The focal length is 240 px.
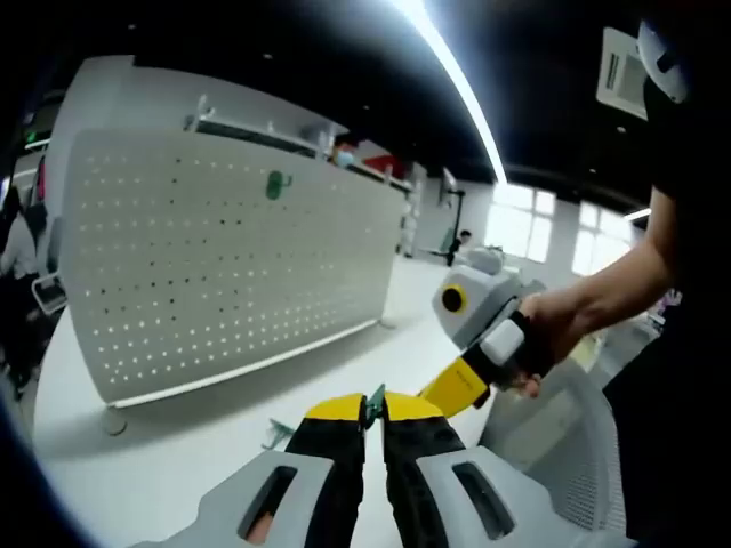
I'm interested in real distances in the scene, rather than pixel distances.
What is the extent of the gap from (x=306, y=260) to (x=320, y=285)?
0.220 feet

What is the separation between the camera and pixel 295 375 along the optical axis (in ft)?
1.308

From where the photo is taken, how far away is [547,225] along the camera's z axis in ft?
13.041

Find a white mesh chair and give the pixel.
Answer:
(561,434)

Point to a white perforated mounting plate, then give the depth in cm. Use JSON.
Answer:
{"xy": [230, 270], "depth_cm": 30.9}

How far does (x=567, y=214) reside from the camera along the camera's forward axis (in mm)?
3667

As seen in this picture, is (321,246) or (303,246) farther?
(321,246)

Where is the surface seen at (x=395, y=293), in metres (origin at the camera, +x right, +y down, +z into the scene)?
(0.108, 0.059, 1.005)

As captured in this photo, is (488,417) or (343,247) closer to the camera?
(488,417)

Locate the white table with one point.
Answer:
(149, 480)

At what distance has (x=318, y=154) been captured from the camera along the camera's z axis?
251.7 centimetres

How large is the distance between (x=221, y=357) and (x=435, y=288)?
1057 mm

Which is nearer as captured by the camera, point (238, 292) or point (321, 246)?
point (238, 292)

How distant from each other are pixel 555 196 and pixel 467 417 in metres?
5.449

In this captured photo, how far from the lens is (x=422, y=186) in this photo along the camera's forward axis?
15.558ft

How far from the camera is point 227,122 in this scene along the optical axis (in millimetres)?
1576

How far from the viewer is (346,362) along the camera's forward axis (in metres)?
0.469

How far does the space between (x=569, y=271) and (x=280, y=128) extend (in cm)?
568.2

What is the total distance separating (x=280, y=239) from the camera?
368mm

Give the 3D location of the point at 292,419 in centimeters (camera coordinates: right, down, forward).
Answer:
(-11.0, 20.0, 29.5)
